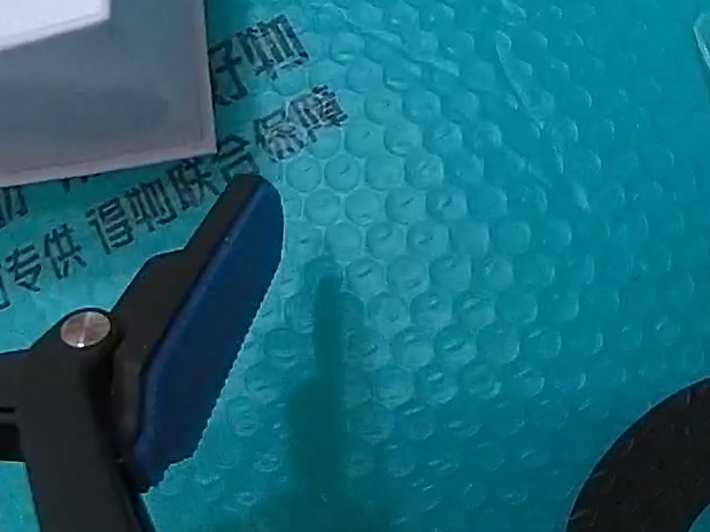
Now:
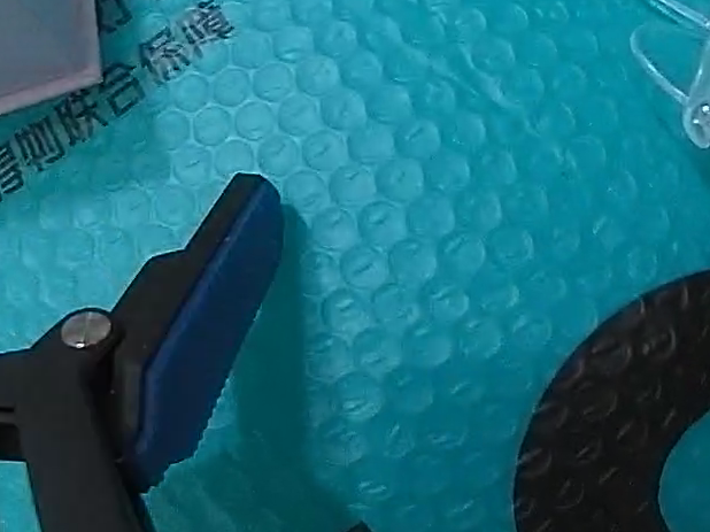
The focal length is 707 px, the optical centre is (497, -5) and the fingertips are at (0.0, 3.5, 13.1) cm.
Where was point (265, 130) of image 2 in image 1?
[374, 216]
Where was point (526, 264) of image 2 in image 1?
[594, 353]
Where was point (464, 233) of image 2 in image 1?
[545, 325]
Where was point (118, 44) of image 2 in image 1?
[233, 117]
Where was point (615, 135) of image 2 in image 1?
[681, 242]
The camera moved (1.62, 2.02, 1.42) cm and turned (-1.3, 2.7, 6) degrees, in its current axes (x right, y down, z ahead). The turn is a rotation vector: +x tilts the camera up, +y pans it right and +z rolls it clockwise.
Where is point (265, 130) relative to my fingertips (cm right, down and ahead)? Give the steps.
Same point in image 1: (374, 216)
Lens distortion: small
Corrected for the turn = (374, 216) rotated by (1.3, -2.7, -6) degrees = (364, 214)
Parallax in x = 364 - 265 = 99 px
Pixels from centre = 364 - 497 = -133 px
Depth = (focal length * move right - pixels from centre * move ahead) / parallax = (707 * 1.62 - (-133) * 1.42) / 99 = (1145.34 - (-188.86)) / 99 = 1334.2 / 99 = 13.5 cm
Right of the camera ~ -4.6 cm
Down from the camera ~ 2.7 cm
Offset = (right, down, depth) - fingertips = (-4.6, 2.7, 13.5) - (0.0, 3.5, 13.1) = (-4.6, -0.8, 0.4) cm
Between the fingers? maybe
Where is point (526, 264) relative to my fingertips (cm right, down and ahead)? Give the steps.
Same point in image 1: (594, 353)
Lens distortion: too large to triangulate
Depth ~ 11.9 cm
Right of the camera ~ 0.5 cm
Down from the camera ~ 4.8 cm
Offset = (right, down, depth) - fingertips = (0.5, 4.8, 11.9) - (0.0, 3.5, 13.1) = (0.5, 1.3, -1.2) cm
Between the fingers? yes
